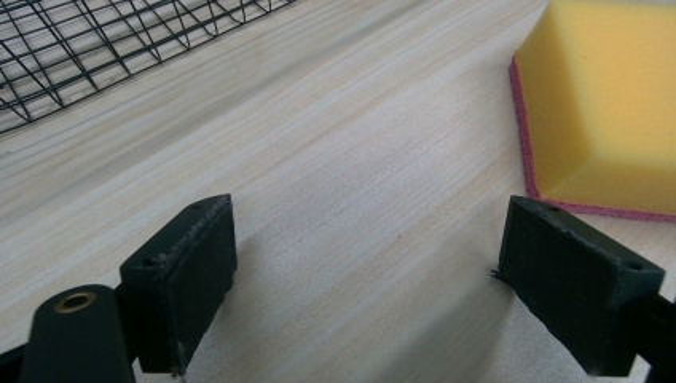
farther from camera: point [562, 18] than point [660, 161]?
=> yep
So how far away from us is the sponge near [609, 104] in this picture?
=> about 98 mm
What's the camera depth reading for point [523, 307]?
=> about 99 mm
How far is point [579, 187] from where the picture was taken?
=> about 103 mm
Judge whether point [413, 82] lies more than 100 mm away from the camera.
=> yep
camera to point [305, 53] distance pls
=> about 148 mm
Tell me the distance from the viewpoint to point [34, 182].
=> about 117 mm
